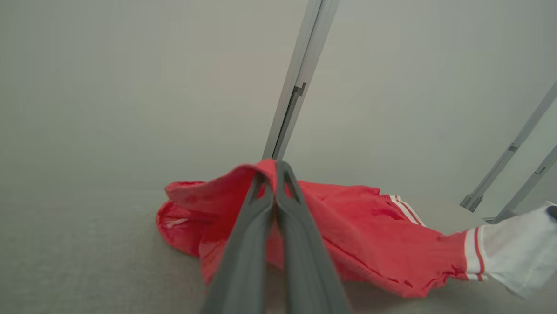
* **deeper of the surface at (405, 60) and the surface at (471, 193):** surface at (471, 193)
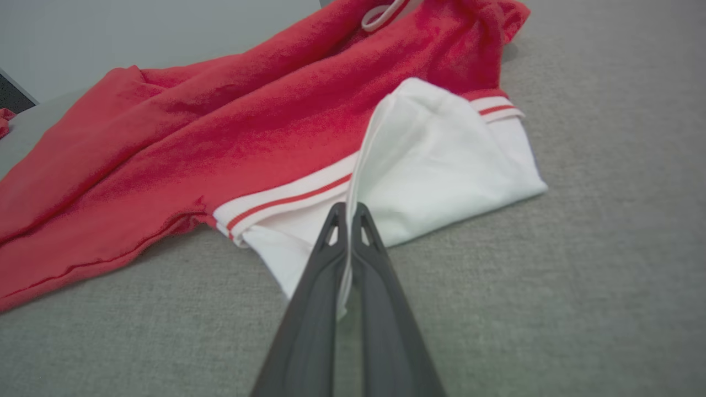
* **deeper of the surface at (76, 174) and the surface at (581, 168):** surface at (76, 174)
